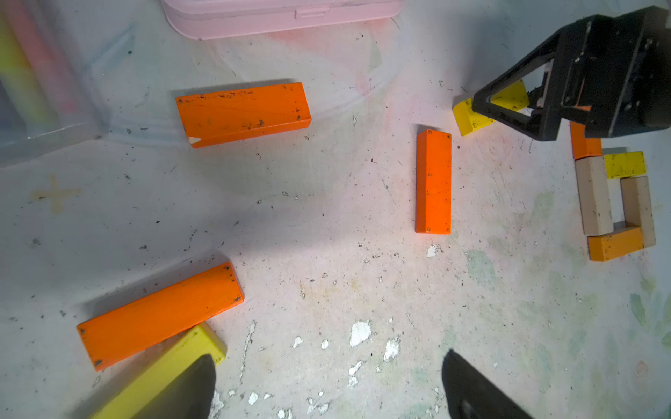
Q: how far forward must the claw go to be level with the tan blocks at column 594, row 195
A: 20.1 centimeters
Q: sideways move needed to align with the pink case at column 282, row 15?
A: 3.3 centimeters to the left
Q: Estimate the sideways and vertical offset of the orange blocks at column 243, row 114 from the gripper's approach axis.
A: 5.9 centimeters to the left, 7.8 centimeters up
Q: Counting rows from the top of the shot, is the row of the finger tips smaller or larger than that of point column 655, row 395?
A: smaller
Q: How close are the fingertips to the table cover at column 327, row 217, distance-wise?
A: 11.4 centimeters
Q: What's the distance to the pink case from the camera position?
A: 17.1 centimeters
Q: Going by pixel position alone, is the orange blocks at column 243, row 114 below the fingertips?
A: no
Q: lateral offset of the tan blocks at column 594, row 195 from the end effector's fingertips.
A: 31.8 centimeters to the right
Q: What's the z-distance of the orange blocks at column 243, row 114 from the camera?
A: 16.6 centimeters
